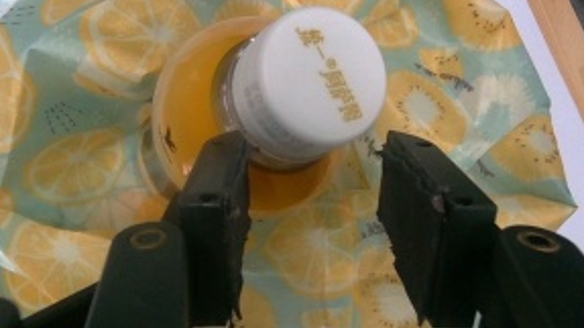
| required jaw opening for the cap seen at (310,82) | 31 millimetres. |
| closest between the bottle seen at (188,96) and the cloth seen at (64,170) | The bottle. |
